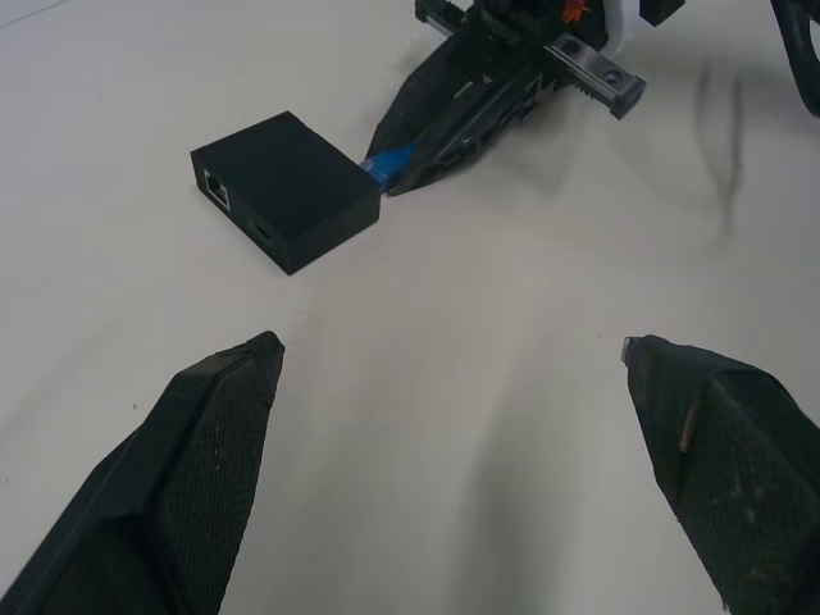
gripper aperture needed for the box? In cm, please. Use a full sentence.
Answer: A gripper closing on the box needs an opening of about 6 cm.
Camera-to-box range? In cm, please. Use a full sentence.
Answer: Seen from the camera, the box lies at a depth of 18 cm.
